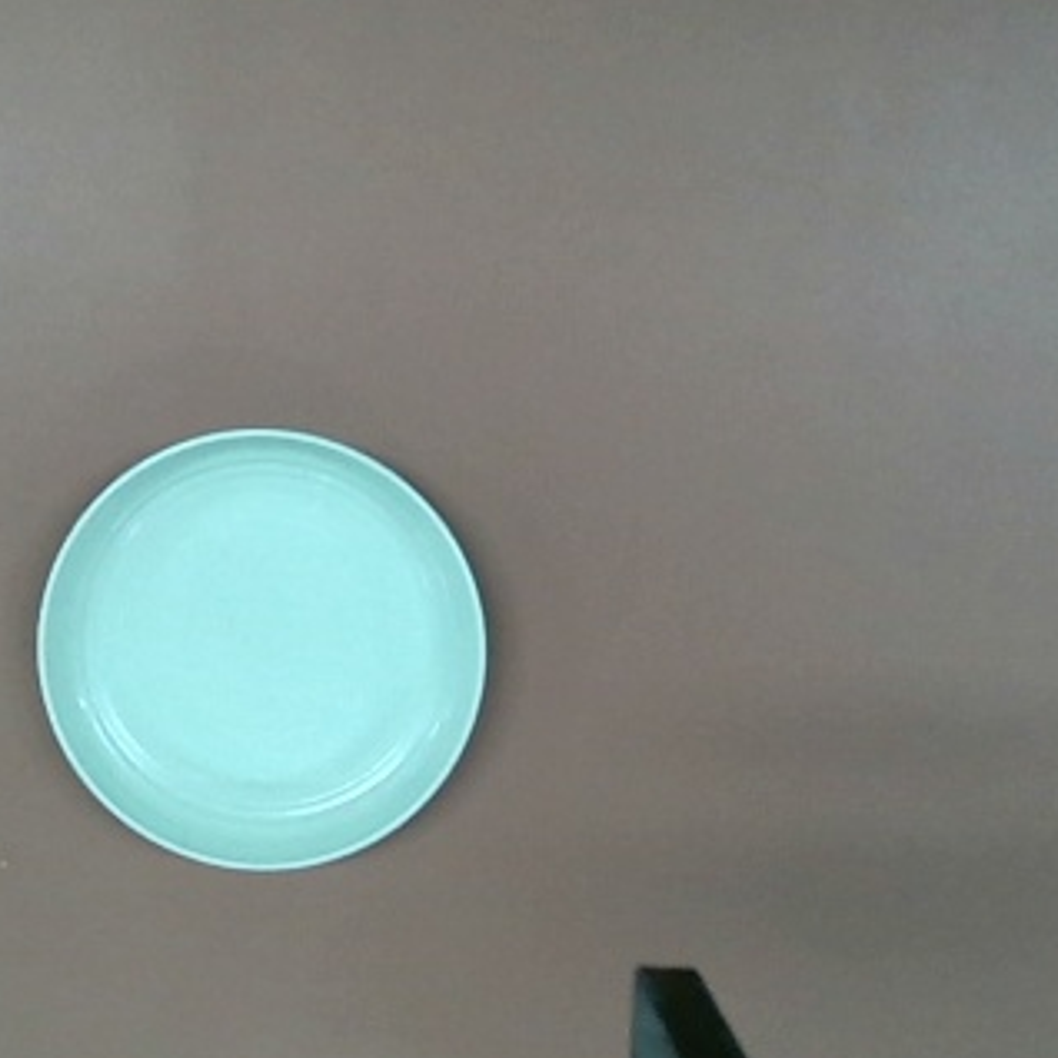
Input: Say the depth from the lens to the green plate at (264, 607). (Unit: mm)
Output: That's 589 mm.
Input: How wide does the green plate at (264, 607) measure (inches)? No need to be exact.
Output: roughly 8 in
